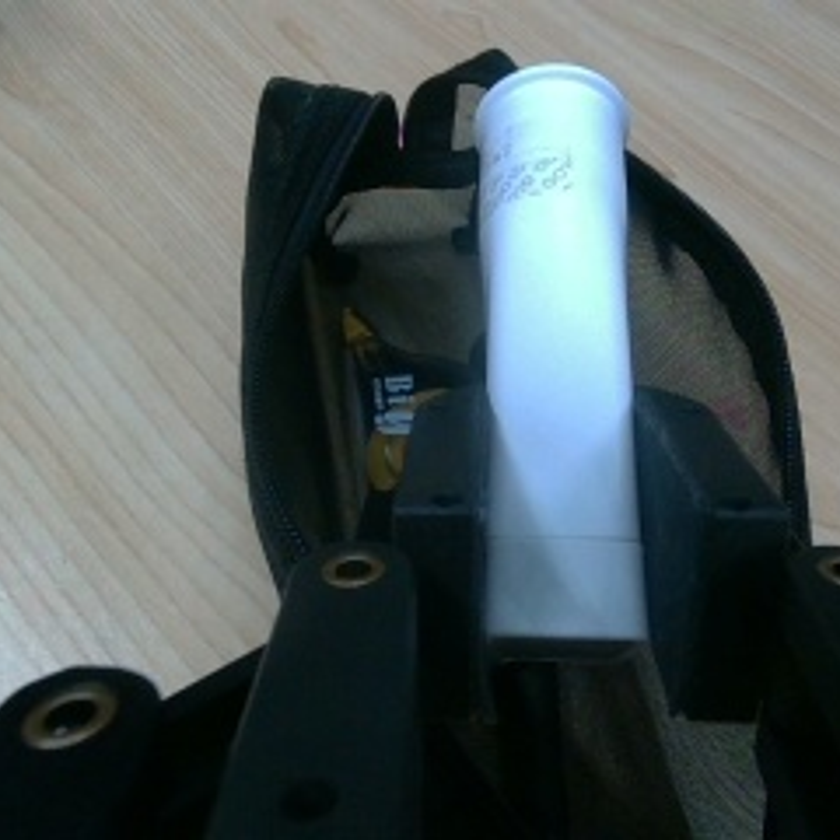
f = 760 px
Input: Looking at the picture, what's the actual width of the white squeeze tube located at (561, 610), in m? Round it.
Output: Roughly 0.02 m.
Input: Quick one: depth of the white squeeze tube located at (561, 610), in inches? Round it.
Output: Roughly 4 in.
